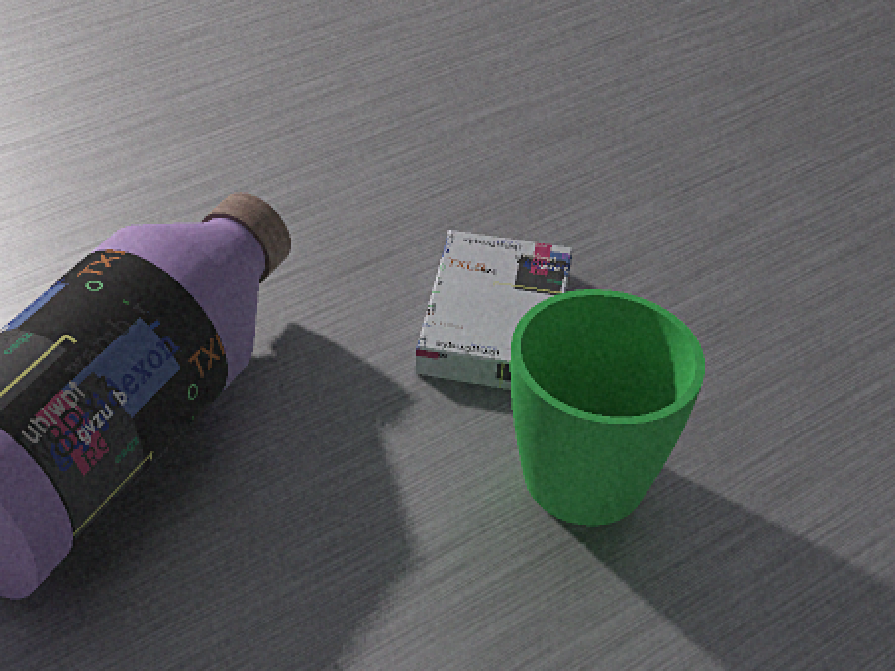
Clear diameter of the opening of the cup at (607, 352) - 0.050 metres
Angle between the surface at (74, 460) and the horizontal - 59 degrees
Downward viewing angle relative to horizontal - 44 degrees
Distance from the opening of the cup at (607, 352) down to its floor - 0.053 metres
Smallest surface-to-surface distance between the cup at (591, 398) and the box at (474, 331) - 0.013 metres
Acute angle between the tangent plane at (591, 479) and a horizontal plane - 80 degrees
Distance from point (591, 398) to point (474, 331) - 0.048 metres
